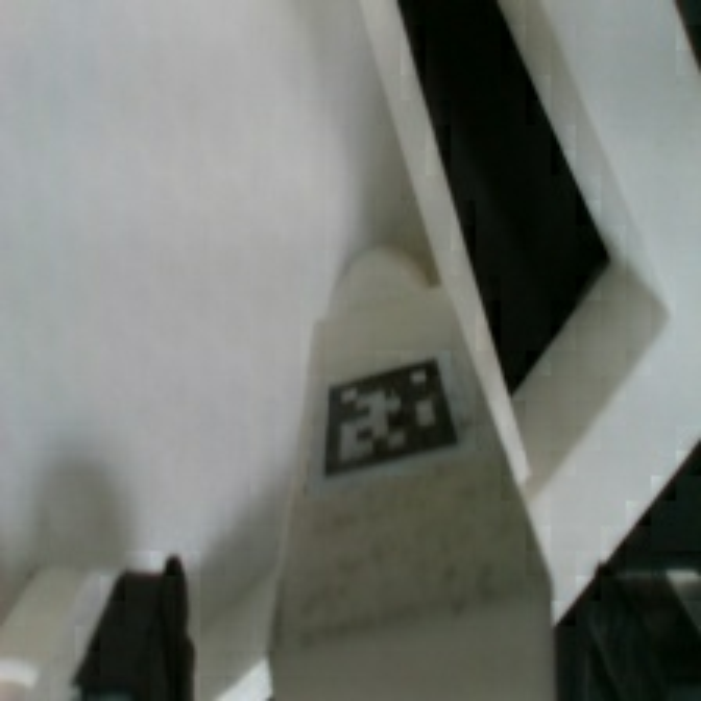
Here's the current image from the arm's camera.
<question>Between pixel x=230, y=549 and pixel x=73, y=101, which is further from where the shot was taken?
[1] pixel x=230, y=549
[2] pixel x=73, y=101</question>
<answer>[1]</answer>
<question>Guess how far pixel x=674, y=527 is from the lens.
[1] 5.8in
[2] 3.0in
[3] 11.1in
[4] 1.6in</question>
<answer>[1]</answer>
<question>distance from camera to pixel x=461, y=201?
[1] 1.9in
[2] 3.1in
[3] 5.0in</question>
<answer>[3]</answer>
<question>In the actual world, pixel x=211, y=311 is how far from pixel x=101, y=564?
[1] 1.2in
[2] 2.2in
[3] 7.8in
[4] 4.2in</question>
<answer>[2]</answer>
